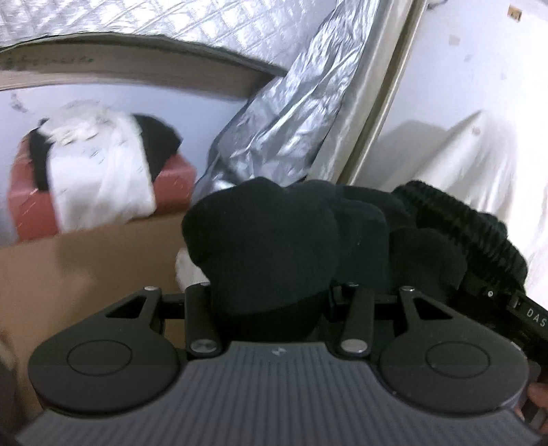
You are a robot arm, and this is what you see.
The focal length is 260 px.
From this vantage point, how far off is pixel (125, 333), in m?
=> Roughly 0.061 meters from the viewpoint.
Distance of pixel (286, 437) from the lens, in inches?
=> Somewhere near 1.4 inches.
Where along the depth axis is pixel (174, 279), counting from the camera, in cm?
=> Its depth is about 36.7 centimeters.
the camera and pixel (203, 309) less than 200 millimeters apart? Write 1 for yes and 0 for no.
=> 1
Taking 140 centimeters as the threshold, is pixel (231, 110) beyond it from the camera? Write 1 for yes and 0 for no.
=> 0
